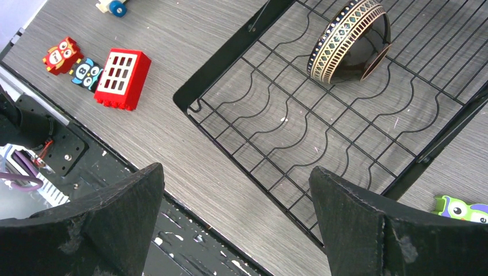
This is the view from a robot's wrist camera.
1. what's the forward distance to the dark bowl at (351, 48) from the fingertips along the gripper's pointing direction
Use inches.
6.7 inches
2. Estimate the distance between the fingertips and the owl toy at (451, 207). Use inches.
11.6 inches
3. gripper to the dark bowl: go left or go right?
right
